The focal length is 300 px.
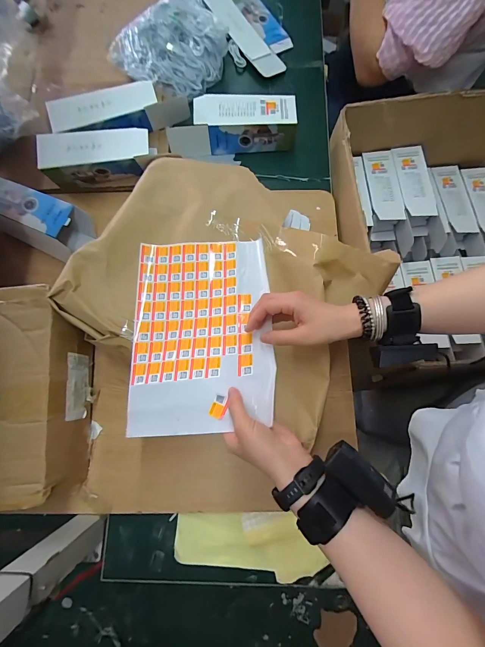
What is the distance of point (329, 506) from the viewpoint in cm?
28.6

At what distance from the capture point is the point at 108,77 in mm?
693

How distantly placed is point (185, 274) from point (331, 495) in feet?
1.159

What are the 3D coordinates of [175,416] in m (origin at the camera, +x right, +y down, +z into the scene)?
(-0.087, 0.121, 0.392)

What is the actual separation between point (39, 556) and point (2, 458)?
0.134 m

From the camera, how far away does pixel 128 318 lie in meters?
0.457

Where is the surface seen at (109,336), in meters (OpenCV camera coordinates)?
(-0.198, 0.020, 0.447)

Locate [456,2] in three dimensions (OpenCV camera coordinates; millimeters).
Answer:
(370, -557, 522)

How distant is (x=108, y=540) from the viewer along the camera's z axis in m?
0.493

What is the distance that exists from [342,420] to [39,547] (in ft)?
1.531

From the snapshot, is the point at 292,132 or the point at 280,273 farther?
the point at 292,132

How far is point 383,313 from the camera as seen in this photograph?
0.348 meters

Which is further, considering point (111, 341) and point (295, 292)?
point (111, 341)

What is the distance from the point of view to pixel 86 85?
692mm

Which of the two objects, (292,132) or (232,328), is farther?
(292,132)

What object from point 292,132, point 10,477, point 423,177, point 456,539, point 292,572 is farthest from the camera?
point 423,177

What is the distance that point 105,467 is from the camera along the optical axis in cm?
50.3

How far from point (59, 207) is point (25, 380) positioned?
319 millimetres

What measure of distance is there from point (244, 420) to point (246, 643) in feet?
3.957

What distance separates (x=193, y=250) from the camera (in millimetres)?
486

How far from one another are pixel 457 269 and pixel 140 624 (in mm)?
1509

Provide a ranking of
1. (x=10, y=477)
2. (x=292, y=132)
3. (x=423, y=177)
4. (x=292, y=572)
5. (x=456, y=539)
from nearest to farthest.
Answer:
(x=456, y=539)
(x=10, y=477)
(x=292, y=572)
(x=292, y=132)
(x=423, y=177)

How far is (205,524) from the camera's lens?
0.494 meters
